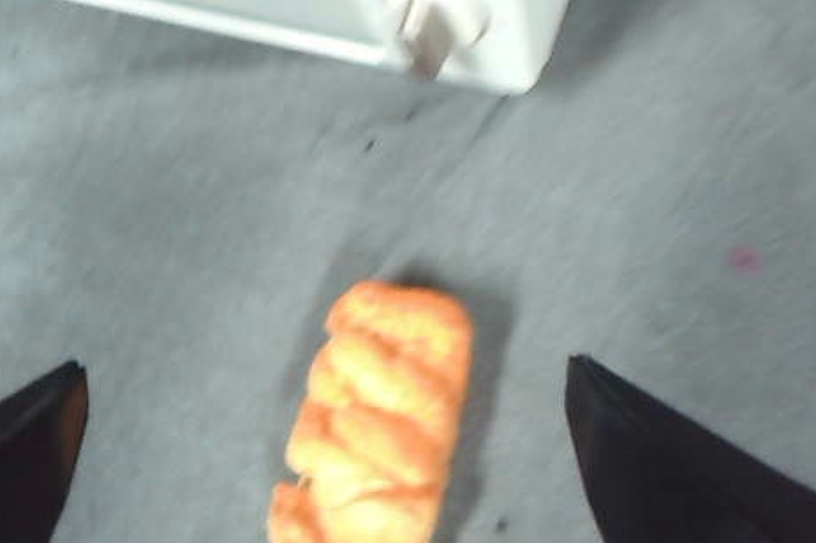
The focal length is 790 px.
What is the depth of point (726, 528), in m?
0.081
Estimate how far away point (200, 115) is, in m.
0.393
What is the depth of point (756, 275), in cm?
29.4
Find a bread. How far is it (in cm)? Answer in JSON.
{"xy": [372, 441], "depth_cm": 27.3}
